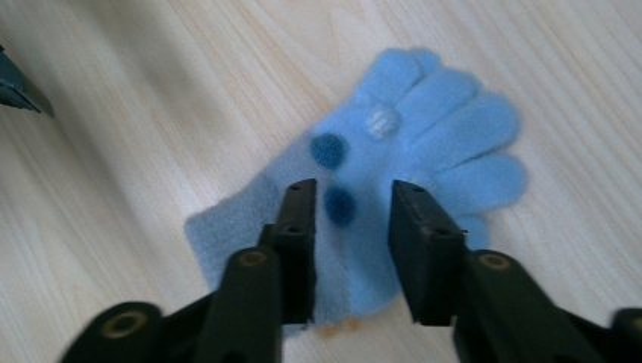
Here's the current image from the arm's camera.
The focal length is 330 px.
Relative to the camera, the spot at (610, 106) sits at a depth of 5.3 in.
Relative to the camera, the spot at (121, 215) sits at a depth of 6.4 in.
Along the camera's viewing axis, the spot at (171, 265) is 6.2 in out.
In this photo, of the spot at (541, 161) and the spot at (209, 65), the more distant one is the spot at (209, 65).
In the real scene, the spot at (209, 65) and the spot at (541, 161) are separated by 6.1 in, point to point.
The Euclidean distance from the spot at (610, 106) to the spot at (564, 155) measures 1.0 in.
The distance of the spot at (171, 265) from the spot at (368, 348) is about 3.9 in.
